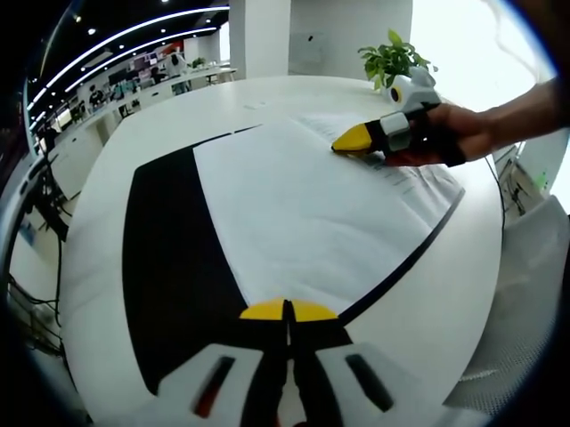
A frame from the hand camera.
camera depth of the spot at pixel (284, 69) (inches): 92.0
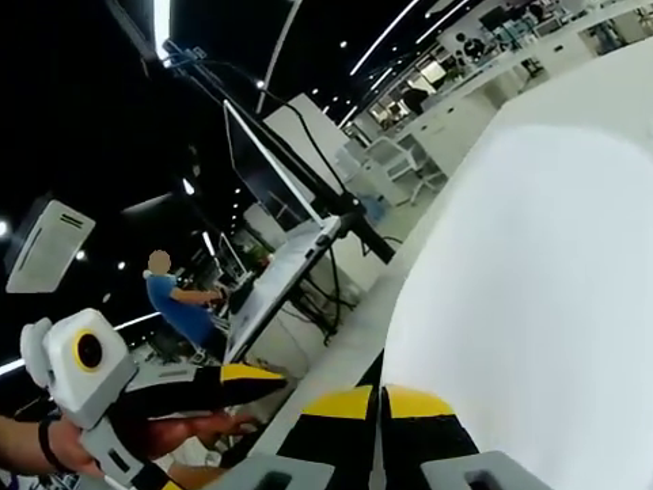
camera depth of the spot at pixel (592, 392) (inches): 3.5
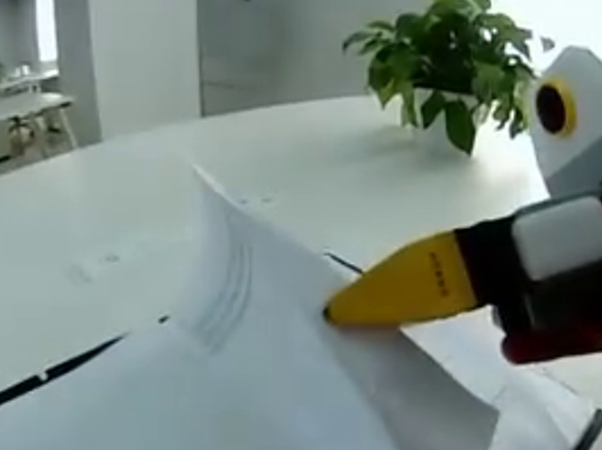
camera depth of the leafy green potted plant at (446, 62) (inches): 32.3
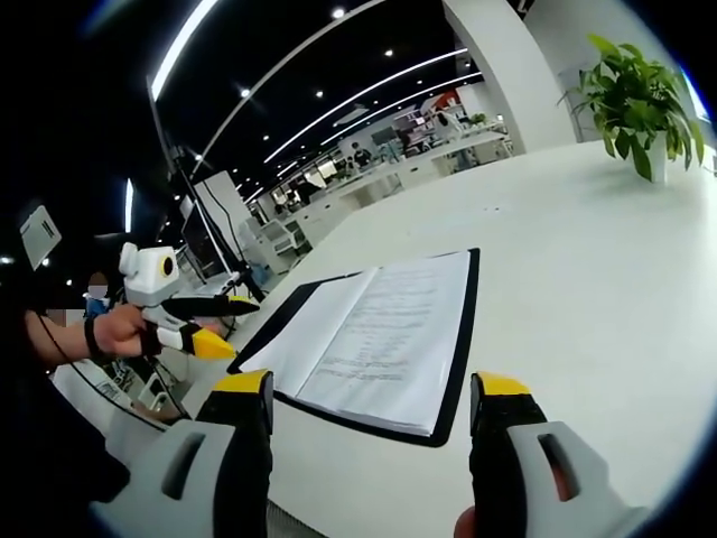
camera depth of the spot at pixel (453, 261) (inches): 14.9
